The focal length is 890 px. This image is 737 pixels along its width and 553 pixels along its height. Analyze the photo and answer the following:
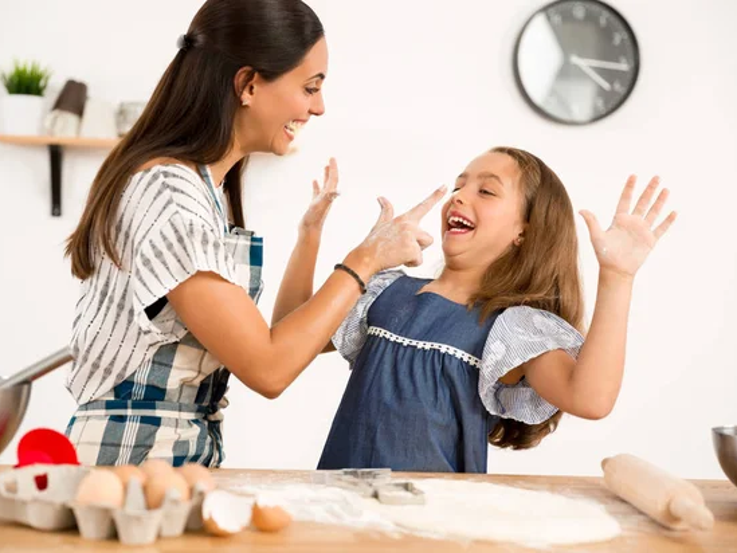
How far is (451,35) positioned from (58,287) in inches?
61.7

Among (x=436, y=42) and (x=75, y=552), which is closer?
(x=75, y=552)

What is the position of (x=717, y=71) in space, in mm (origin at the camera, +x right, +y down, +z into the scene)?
(1211, -710, 3092)

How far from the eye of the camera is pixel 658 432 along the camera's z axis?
10.0ft

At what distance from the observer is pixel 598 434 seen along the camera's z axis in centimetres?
305

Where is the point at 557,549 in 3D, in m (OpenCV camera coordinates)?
(0.18, 0.26, 0.85)

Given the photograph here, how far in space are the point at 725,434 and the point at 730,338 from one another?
2.17m

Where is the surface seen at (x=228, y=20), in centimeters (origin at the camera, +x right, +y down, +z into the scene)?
(-21, -39, 136)

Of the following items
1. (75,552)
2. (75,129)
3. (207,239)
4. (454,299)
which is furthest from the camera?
(75,129)

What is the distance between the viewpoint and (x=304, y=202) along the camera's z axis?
9.82 ft

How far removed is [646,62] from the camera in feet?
10.1

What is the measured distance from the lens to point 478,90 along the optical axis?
10.0 feet

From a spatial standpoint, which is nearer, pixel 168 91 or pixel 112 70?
pixel 168 91

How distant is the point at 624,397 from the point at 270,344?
6.97ft

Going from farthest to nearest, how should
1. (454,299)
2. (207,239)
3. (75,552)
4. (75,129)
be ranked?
(75,129), (454,299), (207,239), (75,552)

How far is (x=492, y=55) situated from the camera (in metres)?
3.05

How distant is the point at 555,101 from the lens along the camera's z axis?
9.98ft

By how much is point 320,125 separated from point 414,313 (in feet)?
5.03

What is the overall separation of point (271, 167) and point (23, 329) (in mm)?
970

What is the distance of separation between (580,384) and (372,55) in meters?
1.96

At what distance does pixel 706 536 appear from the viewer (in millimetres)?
938

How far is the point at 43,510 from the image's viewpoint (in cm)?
84

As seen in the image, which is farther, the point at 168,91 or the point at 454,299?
the point at 454,299
